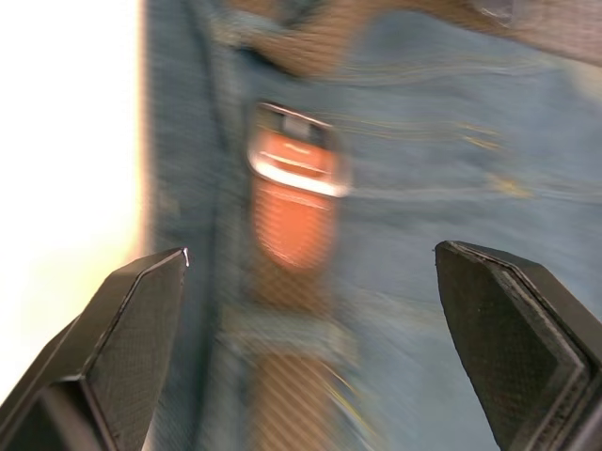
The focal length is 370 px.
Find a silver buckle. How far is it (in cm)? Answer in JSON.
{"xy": [333, 183], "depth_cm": 16.6}
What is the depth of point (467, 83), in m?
0.209
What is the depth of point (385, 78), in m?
0.189
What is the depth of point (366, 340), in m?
0.159
